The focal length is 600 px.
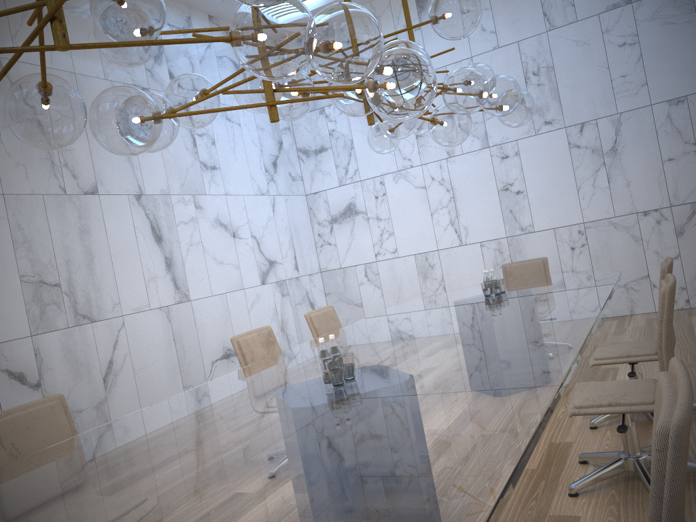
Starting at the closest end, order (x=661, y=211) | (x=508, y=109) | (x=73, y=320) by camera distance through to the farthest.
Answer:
1. (x=508, y=109)
2. (x=73, y=320)
3. (x=661, y=211)

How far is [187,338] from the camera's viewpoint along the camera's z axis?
6831 mm

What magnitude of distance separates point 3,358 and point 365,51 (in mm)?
4379

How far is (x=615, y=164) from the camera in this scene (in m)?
7.51

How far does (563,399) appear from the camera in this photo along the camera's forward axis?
15.2 feet

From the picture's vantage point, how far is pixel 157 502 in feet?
5.38

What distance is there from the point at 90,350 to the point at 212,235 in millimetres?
2269

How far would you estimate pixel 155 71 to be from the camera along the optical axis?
7115 mm

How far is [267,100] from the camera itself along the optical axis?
2669mm

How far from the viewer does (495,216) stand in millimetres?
8259

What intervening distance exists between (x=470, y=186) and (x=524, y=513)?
5.96m

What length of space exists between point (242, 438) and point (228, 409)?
0.55m

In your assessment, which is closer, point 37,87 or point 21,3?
point 37,87

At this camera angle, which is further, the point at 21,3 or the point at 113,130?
the point at 21,3

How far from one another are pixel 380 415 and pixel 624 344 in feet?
8.72

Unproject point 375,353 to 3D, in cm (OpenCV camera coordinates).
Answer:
(15, 52, 339)

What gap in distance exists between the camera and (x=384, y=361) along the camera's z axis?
10.0 feet

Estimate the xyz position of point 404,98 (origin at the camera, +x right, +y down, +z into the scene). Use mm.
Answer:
(213, -607, 2258)

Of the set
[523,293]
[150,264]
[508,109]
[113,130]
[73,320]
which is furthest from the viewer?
[150,264]

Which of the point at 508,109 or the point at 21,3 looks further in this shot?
the point at 21,3

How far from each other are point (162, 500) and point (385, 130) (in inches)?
119

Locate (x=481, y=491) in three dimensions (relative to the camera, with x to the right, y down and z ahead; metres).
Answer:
(0.29, 0.50, 1.31)

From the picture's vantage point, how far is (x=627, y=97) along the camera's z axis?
7.38 m
